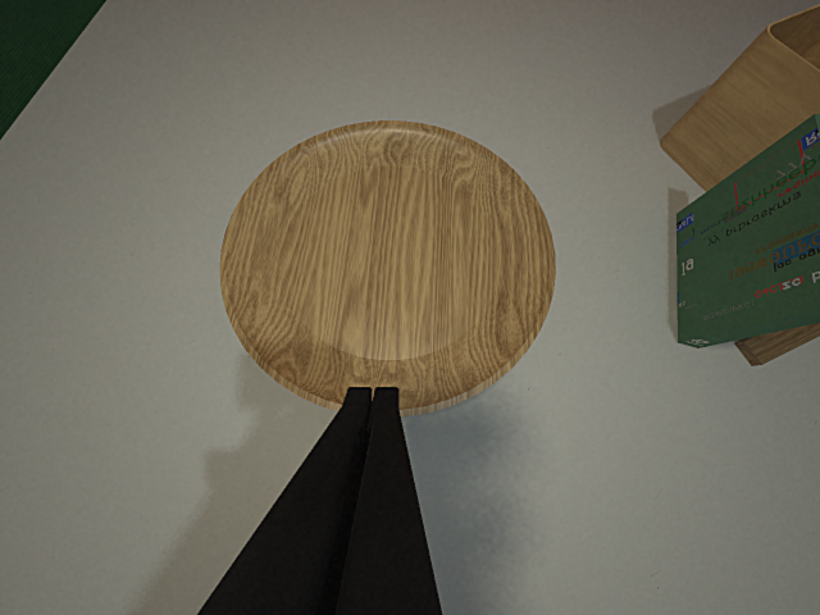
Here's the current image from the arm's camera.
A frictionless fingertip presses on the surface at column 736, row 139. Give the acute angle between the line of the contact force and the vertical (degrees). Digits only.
90

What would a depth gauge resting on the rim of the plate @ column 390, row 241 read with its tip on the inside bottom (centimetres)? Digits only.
1.6

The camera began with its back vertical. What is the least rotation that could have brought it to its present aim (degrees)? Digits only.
71

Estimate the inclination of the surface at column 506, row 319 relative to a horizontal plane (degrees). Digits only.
20

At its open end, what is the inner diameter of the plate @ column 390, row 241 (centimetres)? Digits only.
26.3

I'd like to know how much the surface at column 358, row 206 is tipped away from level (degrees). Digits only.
0

